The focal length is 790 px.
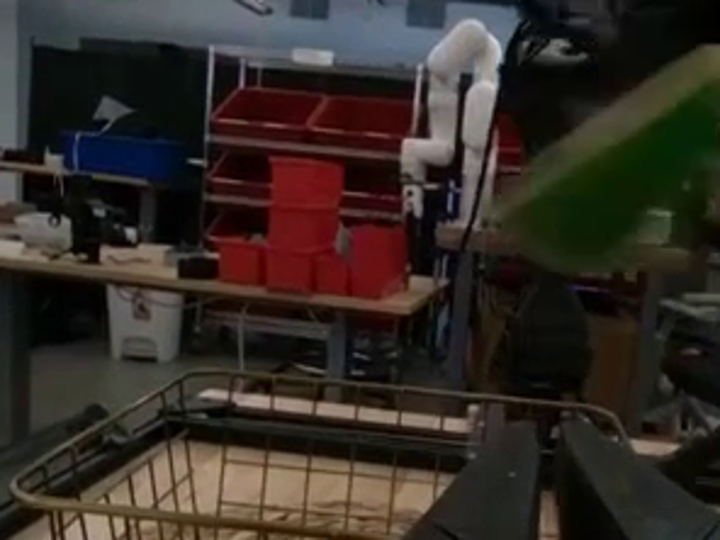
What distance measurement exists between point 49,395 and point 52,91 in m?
2.264

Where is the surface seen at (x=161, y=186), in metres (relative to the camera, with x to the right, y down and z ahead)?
(-0.934, -0.396, 4.039)

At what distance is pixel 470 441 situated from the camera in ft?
2.688

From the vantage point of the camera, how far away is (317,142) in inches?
160.22

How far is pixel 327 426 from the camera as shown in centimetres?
84.6

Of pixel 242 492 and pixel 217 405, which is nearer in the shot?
pixel 242 492

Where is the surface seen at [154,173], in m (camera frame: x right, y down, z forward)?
(-0.971, -0.456, 4.061)

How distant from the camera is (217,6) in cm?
534.9

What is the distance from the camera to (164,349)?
164.02 inches

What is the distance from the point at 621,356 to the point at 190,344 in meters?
2.410

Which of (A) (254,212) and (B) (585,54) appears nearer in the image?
(B) (585,54)

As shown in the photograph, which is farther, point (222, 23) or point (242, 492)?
point (222, 23)

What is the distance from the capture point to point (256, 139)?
160.43 inches

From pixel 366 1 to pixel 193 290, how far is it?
3355 millimetres

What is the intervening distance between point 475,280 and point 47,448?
1.830m

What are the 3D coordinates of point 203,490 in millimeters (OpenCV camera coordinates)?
(-132, 189, 689)

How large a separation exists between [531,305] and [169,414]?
0.389 metres

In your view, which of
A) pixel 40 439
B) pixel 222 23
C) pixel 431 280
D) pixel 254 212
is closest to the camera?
pixel 431 280

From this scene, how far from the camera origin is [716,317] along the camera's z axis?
339.5cm

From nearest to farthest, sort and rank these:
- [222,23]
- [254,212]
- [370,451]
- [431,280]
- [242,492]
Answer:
[242,492], [370,451], [431,280], [254,212], [222,23]

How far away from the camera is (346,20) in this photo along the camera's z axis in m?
5.203

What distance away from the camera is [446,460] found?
765 mm

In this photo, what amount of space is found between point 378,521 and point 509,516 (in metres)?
0.586
